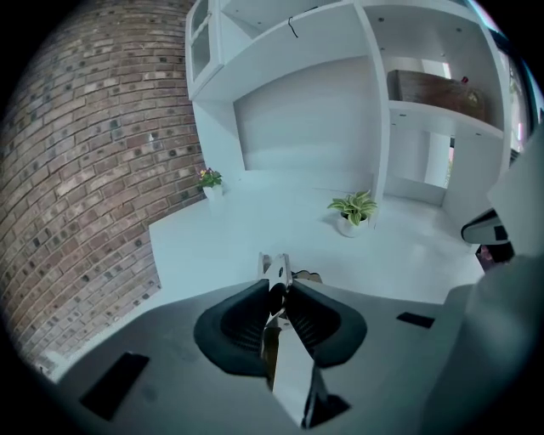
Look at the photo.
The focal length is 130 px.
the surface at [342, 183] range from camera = 0.447 meters
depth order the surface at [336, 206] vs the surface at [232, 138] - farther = the surface at [232, 138]
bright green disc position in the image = no bright green disc in this image
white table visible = yes
